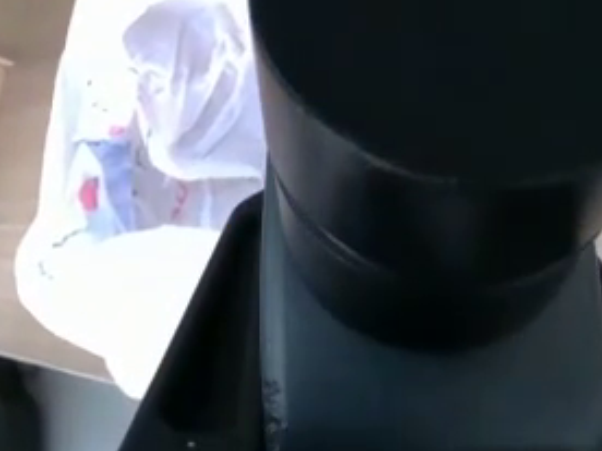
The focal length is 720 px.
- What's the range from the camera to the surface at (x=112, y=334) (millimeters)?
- 464 mm
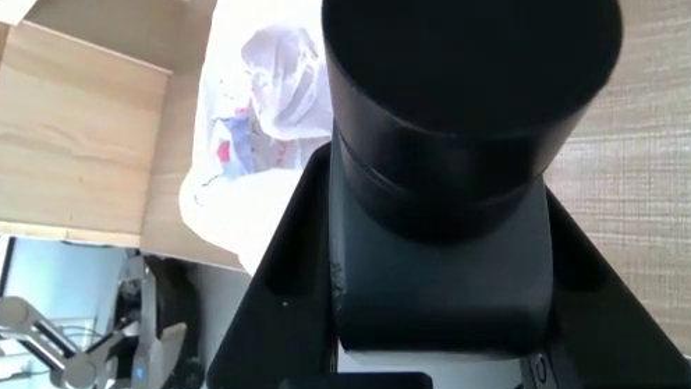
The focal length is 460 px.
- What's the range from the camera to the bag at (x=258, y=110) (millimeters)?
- 558 mm
